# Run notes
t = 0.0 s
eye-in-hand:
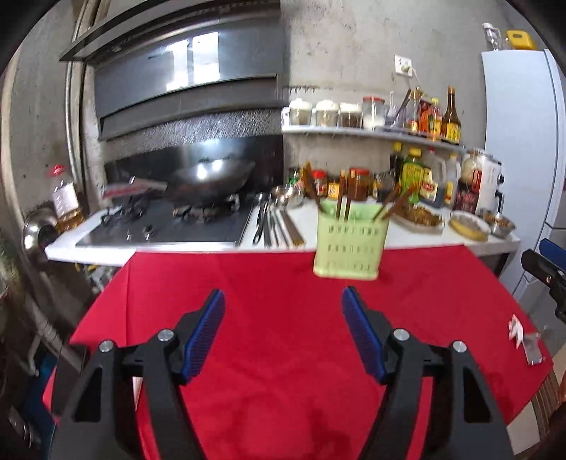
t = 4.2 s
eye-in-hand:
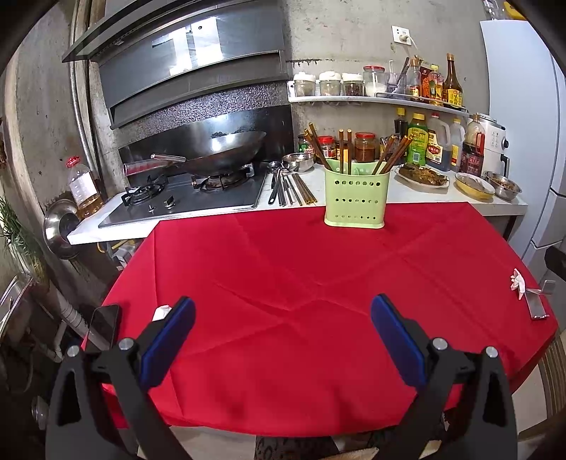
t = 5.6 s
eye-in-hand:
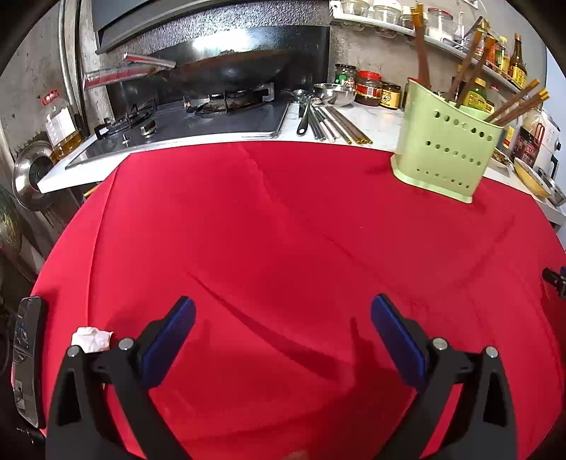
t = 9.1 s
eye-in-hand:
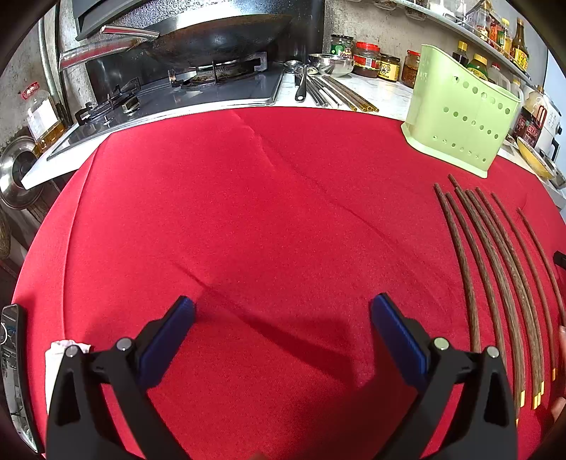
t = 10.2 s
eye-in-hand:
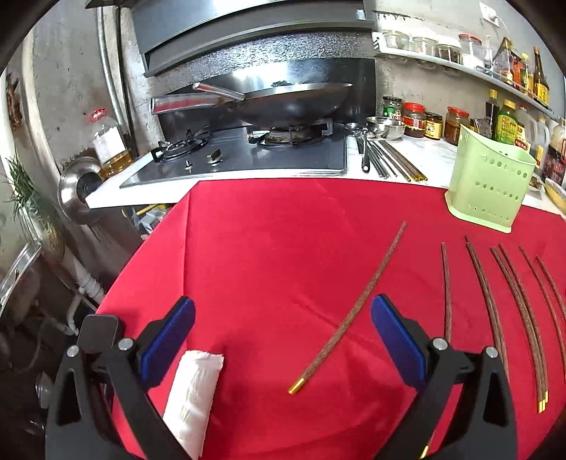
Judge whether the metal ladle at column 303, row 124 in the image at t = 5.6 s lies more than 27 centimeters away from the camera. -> Yes.
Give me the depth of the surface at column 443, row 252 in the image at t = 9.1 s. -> 13.3 centimeters.
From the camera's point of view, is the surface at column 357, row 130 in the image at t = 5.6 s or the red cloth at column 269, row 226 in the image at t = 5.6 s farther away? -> The surface at column 357, row 130 in the image at t = 5.6 s.
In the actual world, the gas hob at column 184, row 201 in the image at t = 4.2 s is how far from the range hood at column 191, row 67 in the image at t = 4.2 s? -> 57.8 centimeters.
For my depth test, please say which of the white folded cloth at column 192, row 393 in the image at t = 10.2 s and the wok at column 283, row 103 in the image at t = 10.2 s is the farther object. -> The wok.
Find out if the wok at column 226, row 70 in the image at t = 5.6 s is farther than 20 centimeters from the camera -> Yes.
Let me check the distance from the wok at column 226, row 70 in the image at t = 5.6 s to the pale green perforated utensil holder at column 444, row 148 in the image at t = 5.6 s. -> 40.5 centimeters.
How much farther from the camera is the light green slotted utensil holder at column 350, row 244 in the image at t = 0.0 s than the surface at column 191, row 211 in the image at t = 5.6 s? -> 17.7 centimeters.
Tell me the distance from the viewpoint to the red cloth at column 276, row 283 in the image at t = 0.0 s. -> 42.6 centimeters.
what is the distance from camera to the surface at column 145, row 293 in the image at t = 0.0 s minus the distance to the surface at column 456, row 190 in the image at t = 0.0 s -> -32.2 centimeters.
